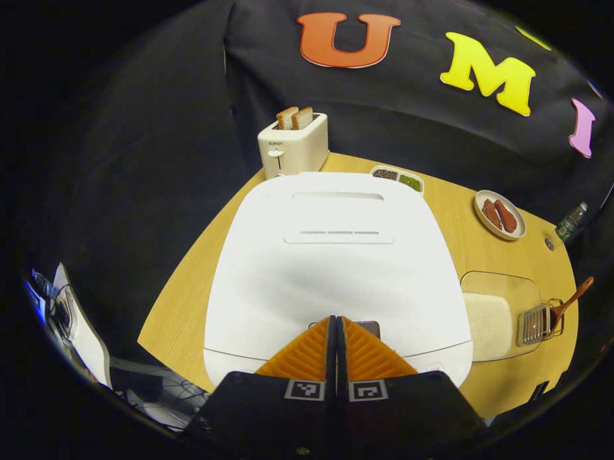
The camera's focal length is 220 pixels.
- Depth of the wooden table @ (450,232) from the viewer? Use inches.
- 14.9 inches
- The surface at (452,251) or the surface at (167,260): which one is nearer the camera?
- the surface at (452,251)
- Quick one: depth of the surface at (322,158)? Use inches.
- 20.5 inches
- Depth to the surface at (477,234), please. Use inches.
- 14.5 inches
